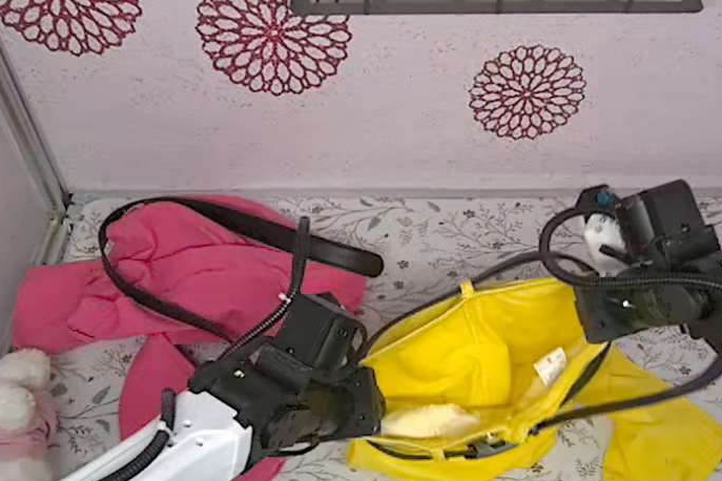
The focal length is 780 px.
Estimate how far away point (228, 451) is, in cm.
56.3
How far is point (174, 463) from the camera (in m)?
0.529
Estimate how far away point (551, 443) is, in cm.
95.7
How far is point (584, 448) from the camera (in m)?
0.969
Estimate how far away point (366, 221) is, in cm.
120.2
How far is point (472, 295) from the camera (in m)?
0.794
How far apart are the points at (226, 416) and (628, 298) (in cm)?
37.0
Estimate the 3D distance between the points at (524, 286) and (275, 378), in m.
0.282
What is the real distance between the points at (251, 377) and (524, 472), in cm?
44.3
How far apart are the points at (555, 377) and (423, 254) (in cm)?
39.5
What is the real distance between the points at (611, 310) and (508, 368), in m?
0.206
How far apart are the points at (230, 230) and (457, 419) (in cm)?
47.1
